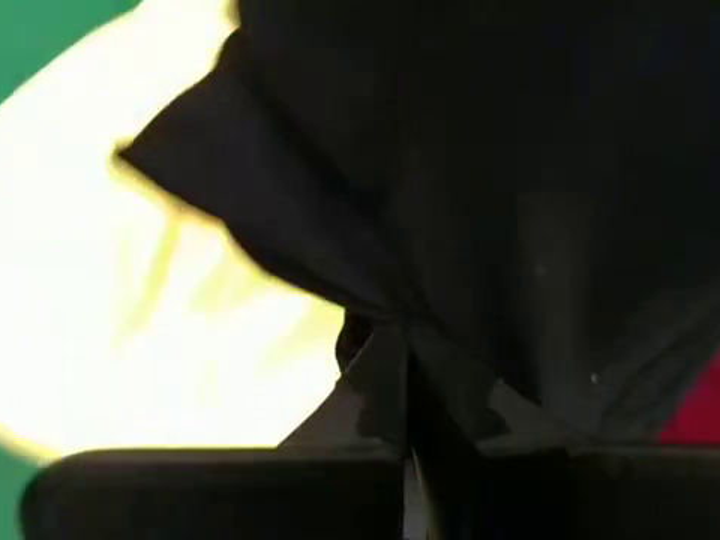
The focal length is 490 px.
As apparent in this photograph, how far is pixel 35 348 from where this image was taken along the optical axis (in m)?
0.218

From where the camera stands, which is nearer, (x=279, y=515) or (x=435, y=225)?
(x=279, y=515)

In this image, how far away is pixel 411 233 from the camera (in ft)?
0.596

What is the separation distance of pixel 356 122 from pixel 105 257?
0.444 ft

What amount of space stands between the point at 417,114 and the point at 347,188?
38mm

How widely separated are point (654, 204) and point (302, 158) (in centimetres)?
13.6

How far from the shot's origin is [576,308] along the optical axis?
186 millimetres

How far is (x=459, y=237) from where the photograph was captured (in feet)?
0.598

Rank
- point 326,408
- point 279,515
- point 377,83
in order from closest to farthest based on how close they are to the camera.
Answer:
point 279,515, point 326,408, point 377,83

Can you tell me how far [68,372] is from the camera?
0.727ft

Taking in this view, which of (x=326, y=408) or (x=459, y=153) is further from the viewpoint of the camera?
(x=459, y=153)

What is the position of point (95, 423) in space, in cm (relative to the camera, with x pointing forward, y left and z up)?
(22.2, 12.2, -7.1)

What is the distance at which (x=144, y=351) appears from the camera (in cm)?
22.8

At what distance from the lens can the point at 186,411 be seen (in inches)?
8.89

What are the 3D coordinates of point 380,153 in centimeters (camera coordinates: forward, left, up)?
(18.1, -0.7, 4.3)

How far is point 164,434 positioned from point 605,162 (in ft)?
0.725

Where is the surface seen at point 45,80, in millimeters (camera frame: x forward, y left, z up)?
(223, 146, 88)

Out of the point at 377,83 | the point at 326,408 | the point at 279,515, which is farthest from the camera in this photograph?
the point at 377,83

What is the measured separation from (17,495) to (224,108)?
0.704 feet

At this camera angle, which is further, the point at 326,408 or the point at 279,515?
the point at 326,408

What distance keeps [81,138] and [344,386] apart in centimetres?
21.0

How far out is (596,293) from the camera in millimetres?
188

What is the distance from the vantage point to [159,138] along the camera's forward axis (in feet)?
0.600
